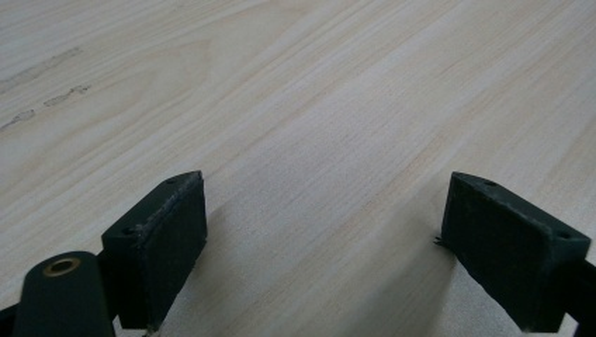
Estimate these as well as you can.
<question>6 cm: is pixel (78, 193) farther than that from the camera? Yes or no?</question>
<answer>yes</answer>
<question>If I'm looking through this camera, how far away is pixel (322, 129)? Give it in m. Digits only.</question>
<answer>0.128</answer>
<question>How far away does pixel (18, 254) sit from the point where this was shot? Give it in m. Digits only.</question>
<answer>0.105</answer>
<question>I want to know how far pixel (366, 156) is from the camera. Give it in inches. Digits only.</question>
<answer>4.8</answer>
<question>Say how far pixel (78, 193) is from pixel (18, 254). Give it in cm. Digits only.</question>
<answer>2.6</answer>
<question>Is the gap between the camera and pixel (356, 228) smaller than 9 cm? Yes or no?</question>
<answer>no</answer>
